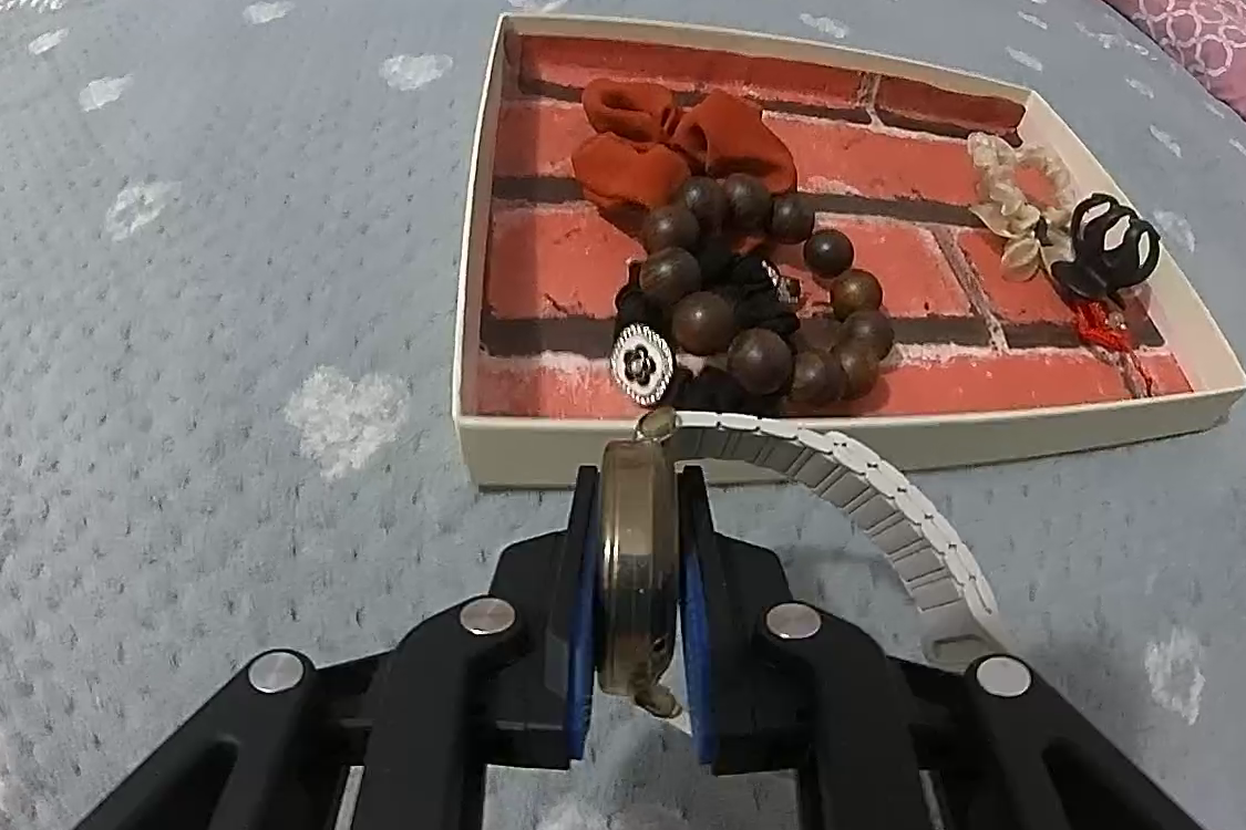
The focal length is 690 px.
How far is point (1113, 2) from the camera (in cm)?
79.6
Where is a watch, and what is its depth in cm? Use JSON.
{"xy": [640, 595], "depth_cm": 8.9}
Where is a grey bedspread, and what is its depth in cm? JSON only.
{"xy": [105, 297], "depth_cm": 20.6}
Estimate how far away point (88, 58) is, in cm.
32.3
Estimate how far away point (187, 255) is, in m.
0.227
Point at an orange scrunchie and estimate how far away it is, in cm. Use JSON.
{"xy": [640, 152], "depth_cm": 25.0}
